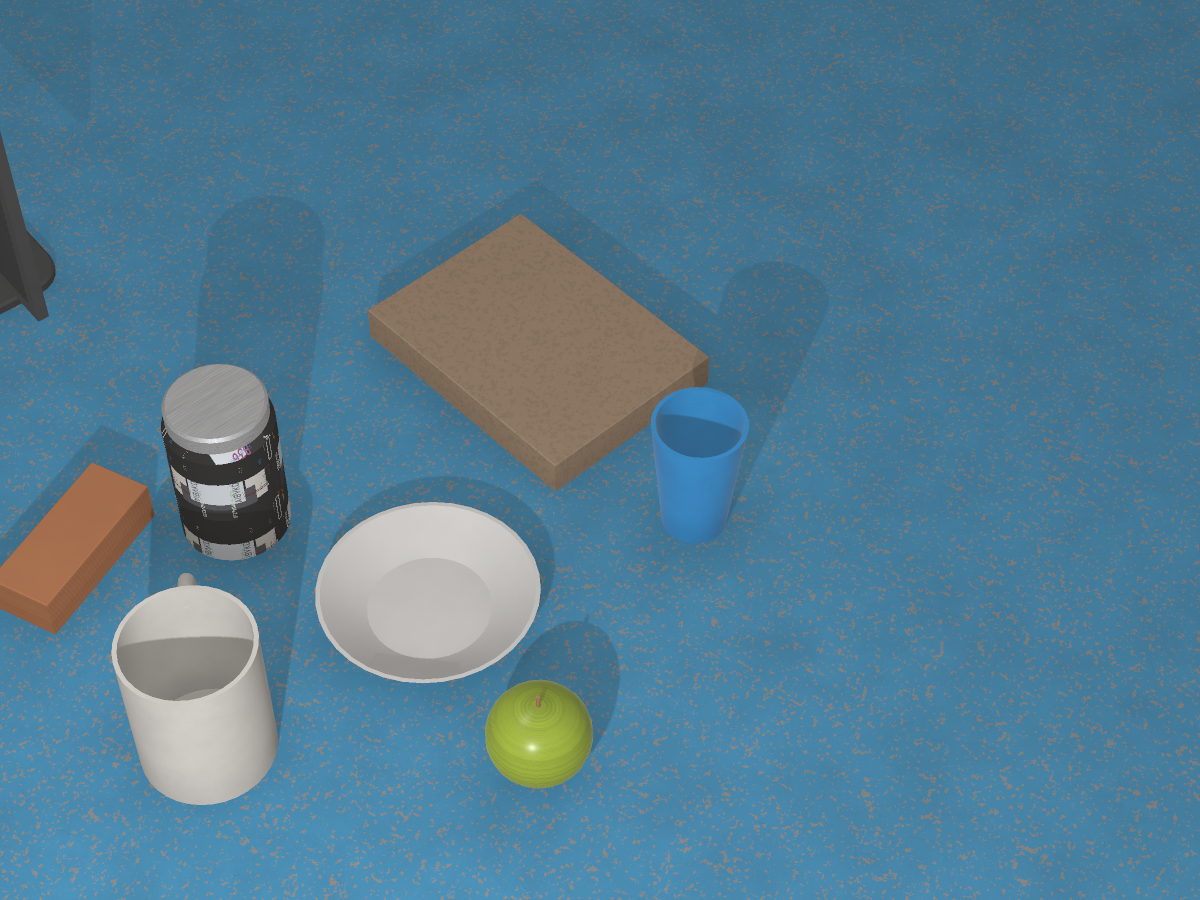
A string stretched from the spot at pixel <180, 482> to the cup at pixel <694, 480> would measure 34 centimetres.
A string stretched from the box at pixel <537, 349> to the jar at pixel <225, 461> would measure 27 centimetres.
A string stretched from the spot at pixel <49, 258> to the spot at pixel <916, 679> would measure 73 centimetres.
